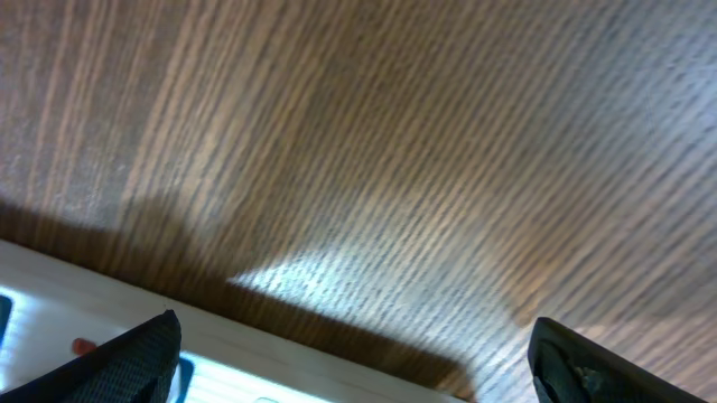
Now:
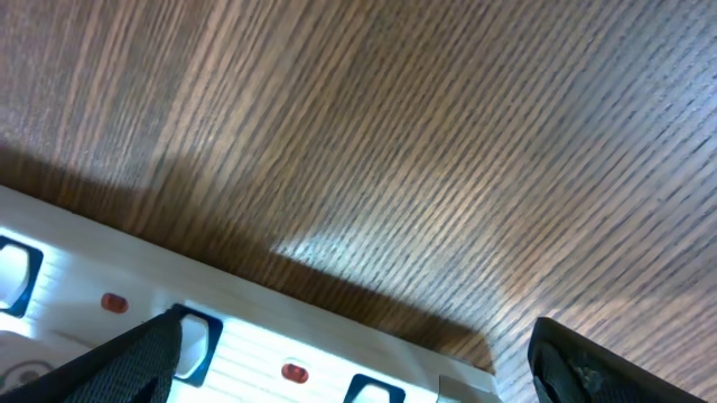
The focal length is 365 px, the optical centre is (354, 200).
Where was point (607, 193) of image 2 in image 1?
[575, 223]
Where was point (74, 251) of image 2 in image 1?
[46, 297]
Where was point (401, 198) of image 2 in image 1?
[369, 234]
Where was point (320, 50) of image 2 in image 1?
[278, 93]
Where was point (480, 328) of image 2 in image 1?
[457, 360]
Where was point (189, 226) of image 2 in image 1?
[162, 267]
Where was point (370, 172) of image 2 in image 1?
[336, 210]
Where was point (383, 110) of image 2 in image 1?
[344, 149]
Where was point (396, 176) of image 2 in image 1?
[361, 213]
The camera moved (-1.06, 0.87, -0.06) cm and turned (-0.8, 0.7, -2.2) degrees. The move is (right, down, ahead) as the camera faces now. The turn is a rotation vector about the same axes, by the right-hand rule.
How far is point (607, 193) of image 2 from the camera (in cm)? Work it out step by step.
Match in image 1: (575, 223)
Lens distortion: small
With the camera's turn undone = (575, 223) rotated by (0.8, -0.7, 2.2) degrees = (568, 226)
Shift in x = 568 - 607 = -39 px
Pixels from centre = 568 - 354 = 214 px
Depth = (focal length * move right - pixels from centre * move ahead) / shift = (365 * (-1.06) - 214 * (-0.06)) / (-39) = (-386.9 - (-12.84)) / (-39) = -374.06 / (-39) = 9.6 cm
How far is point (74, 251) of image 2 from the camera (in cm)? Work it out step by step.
Match in image 1: (46, 297)
Lens distortion: small
With the camera's turn undone = (46, 297) rotated by (0.8, -0.7, 2.2) degrees = (36, 281)
Shift in x = 36 - 74 = -38 px
Pixels from centre = 36 - 354 = -318 px
Depth = (focal length * move right - pixels from centre * move ahead) / shift = (365 * (-1.06) - (-318) * (-0.06)) / (-38) = (-386.9 - 19.08) / (-38) = -405.98 / (-38) = 10.7 cm
